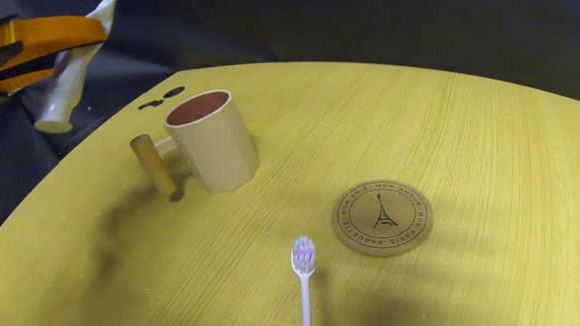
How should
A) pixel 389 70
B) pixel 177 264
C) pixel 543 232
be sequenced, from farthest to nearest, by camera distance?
pixel 389 70, pixel 177 264, pixel 543 232

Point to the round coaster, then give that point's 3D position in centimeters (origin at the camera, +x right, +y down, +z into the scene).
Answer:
[383,217], at (8.5, 5.3, 27.9)

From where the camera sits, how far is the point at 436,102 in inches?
16.71

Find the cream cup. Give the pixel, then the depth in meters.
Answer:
(212, 136), 0.323 meters

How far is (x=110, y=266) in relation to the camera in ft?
1.020

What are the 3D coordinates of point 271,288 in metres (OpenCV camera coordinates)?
(-0.016, 0.117, 0.248)

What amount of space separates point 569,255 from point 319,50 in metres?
0.530

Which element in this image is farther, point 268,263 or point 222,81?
point 222,81

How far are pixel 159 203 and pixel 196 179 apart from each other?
0.058 meters

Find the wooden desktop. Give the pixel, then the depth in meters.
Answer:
(505, 315), 0.175 meters

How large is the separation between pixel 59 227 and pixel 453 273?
517 mm

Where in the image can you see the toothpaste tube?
(69,89)

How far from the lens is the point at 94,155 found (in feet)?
1.736

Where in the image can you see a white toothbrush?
[305,304]

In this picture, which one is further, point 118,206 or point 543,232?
point 118,206

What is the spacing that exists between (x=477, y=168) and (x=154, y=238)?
1.198 ft

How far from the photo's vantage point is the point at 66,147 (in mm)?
984

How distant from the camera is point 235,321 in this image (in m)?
0.227

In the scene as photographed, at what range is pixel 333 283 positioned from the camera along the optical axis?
9.42 inches

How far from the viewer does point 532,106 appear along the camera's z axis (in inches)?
14.95

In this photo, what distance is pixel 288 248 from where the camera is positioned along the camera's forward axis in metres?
0.278

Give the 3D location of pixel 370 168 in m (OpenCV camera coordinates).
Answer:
(0.087, 0.004, 0.342)
